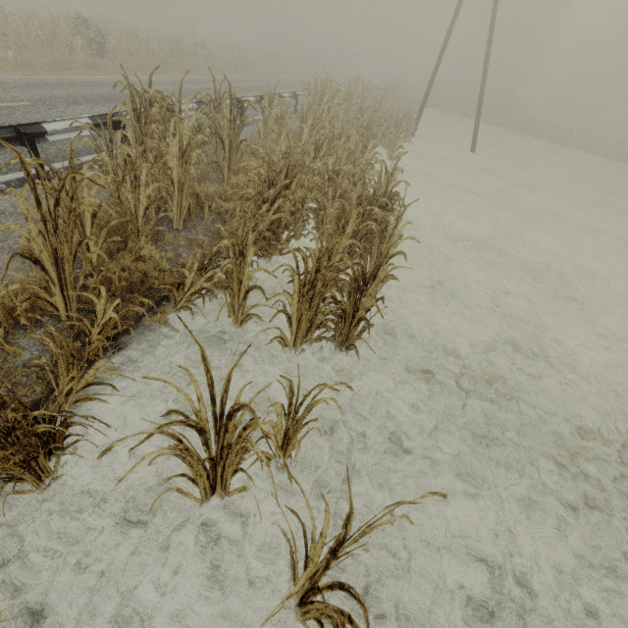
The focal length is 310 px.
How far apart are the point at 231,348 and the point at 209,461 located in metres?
2.15

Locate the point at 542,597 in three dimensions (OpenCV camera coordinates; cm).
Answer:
(203, 252, 280)

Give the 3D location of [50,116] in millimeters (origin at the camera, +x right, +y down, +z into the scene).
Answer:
(-6660, -4998, 7938)

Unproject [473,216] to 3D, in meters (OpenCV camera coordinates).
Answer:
(5.53, -3.38, 10.88)

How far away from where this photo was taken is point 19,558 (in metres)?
2.33

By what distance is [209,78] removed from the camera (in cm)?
1995

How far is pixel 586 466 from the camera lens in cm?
395

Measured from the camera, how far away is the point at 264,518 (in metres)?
2.83

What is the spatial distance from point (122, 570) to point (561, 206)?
19.0 m

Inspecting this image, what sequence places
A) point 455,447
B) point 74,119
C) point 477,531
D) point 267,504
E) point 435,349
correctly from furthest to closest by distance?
point 74,119
point 435,349
point 455,447
point 477,531
point 267,504

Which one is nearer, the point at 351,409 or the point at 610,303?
the point at 351,409

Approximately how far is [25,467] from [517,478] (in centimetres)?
478

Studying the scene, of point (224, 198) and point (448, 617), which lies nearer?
point (448, 617)

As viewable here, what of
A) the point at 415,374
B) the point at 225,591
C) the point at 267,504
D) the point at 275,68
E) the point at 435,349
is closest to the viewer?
the point at 225,591

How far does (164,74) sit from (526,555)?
25.1 meters

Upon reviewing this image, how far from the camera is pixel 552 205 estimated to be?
14.3 metres

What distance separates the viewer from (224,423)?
1.99 meters

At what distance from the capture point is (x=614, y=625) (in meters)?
2.75

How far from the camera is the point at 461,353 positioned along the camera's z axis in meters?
5.14

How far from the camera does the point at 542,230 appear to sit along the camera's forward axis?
11.3 metres

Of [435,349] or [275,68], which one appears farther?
[275,68]
